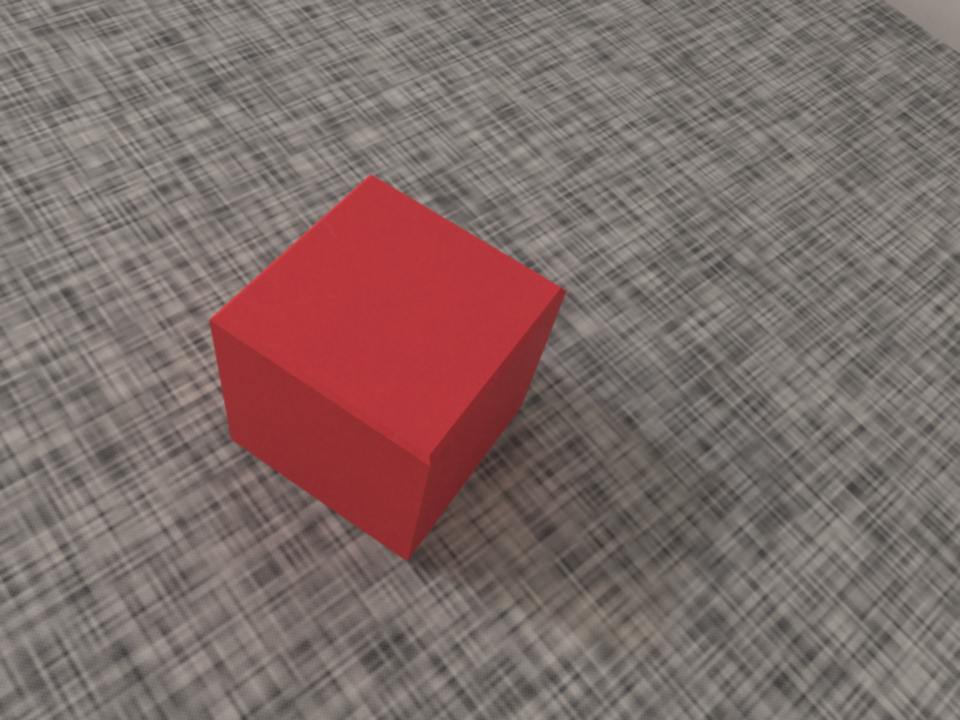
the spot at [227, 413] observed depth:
0.22 m
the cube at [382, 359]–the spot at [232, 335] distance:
0.03 m
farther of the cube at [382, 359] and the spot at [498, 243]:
The spot at [498, 243]
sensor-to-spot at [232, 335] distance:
0.18 m
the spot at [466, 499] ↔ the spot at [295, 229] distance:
0.11 m
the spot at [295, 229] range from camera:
0.27 m
